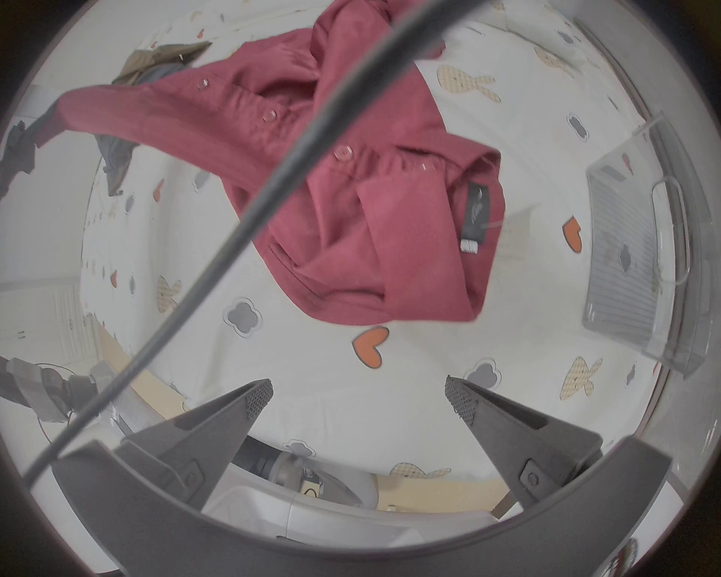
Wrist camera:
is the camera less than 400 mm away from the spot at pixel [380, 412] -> yep
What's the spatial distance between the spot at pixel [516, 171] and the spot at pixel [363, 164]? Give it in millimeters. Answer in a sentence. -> A straight line from the spot at pixel [516, 171] to the spot at pixel [363, 164] would be 170 mm long.
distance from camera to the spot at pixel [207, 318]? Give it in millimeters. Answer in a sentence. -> The spot at pixel [207, 318] lies at roughly 211 mm from the camera.
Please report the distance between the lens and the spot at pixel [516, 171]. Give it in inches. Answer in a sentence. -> From where the picture was taken, the spot at pixel [516, 171] is about 5.9 in away.
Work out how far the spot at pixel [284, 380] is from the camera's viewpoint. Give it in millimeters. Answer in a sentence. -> The spot at pixel [284, 380] sits 202 mm from the camera.
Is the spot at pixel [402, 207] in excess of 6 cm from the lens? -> yep
